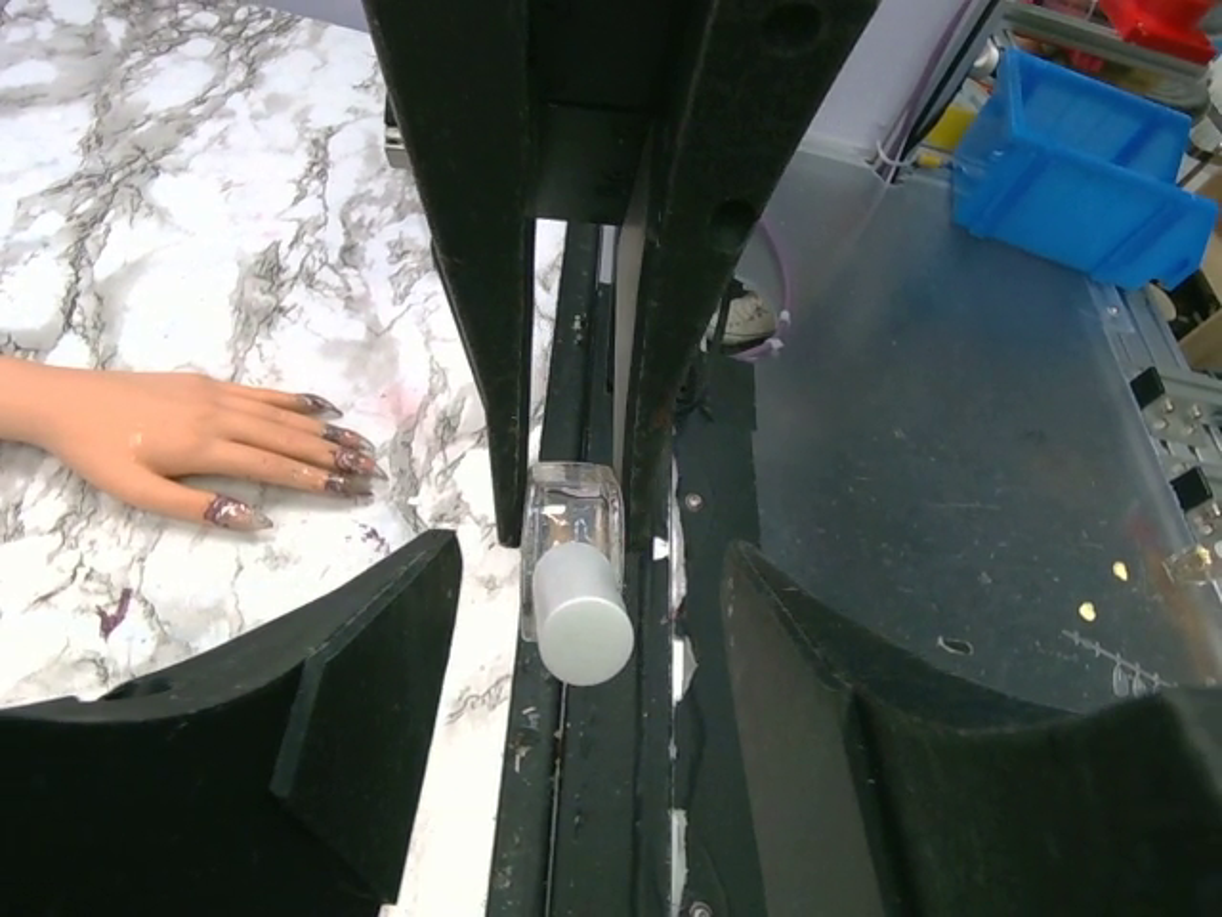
- How wide does the hand have to open to take the white cap at <587, 639> in centimetres?
- Probably around 1.4 cm.
